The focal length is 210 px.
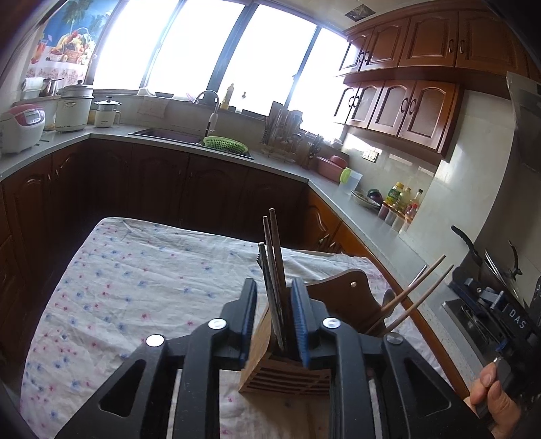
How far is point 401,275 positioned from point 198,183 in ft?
3.530

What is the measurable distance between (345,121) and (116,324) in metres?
1.741

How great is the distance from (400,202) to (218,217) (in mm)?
1120

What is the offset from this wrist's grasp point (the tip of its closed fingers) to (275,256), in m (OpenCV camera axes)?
(0.001, -0.019, 0.002)

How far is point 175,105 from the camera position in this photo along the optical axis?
1247mm

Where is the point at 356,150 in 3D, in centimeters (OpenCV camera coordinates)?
(75.0, -73.1, 168.1)

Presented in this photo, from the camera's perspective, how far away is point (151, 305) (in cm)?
26.2

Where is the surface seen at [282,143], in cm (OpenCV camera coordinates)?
(6.2, -64.5, 143.6)

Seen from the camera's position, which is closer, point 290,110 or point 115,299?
point 115,299

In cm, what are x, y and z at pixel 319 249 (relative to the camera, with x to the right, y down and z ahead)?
(21.9, 9.0, 99.0)

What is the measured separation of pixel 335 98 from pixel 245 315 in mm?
2033

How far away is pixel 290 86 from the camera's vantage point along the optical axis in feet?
5.010

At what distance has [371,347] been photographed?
0.063 m

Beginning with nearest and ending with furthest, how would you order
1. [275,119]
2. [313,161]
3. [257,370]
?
[257,370] → [275,119] → [313,161]

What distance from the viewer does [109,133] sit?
2.725ft

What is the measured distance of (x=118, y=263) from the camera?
0.293 metres

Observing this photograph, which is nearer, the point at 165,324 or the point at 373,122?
the point at 165,324

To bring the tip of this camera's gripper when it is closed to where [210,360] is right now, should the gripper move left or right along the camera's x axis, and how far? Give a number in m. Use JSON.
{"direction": "left", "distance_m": 0.020}

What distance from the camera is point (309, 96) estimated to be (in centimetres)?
160.0

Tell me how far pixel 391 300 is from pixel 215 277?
292mm

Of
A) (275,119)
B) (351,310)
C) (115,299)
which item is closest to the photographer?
(351,310)

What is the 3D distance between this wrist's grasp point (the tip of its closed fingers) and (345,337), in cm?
7.0

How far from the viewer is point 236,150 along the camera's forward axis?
3.831 ft

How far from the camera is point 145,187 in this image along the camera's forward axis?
103.6 centimetres

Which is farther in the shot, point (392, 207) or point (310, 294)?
point (392, 207)

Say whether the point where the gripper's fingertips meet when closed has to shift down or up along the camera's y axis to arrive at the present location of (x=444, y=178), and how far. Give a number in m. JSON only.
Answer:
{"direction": "up", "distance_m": 0.271}

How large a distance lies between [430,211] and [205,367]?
101.2 cm
